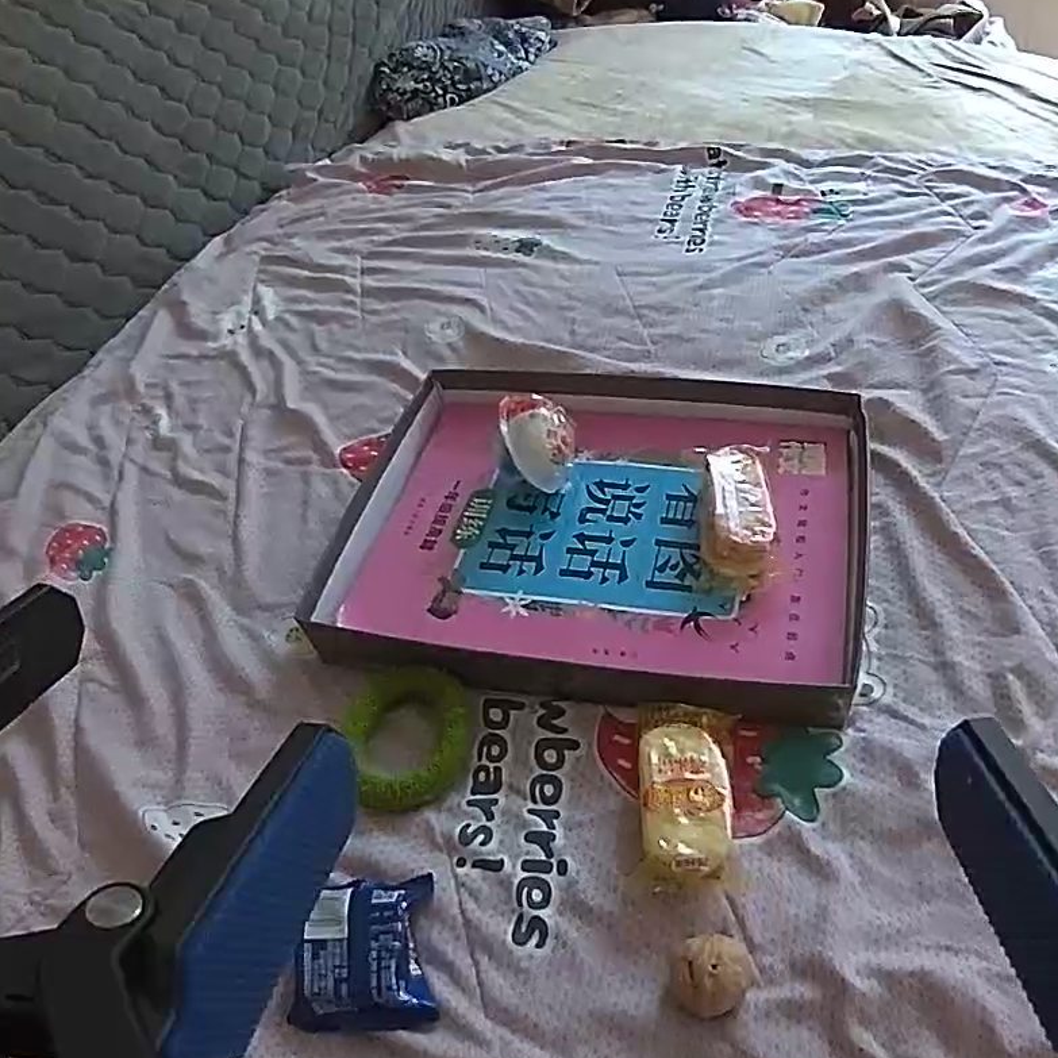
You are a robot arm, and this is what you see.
Q: How far is the wrapped round snack at (534,435) from me, looking through this camera, in cm? A rough figure will do.
A: 50
Q: How far is the blue packet at (362,951) from me, looking through this camera, in cm? A rough figure will do.
A: 30
Q: How far is the dark shallow tray at (585,658) from me, looking through this camera, in cm? A rough figure will do.
A: 44
Q: How far is the yellow wrapped cake at (684,797) from me, looking through this camera, in cm? A rough figure will do.
A: 35
Q: How far is the small brown ball at (710,973) from me, looking through this camera, in cm? A rough figure will do.
A: 29
Q: How far is the wrapped orange cake at (739,512) from me, looking through this camera, in cm? A rough figure will do.
A: 47
Q: Would you mind estimating how wide the dark shallow tray at (585,658) is, in cm? A rough figure will do.
A: 32
Q: Estimate the real-world distance between the yellow wrapped cake at (684,797) and the wrapped round snack at (534,435). In cm, please. A rough figure will do.
A: 25
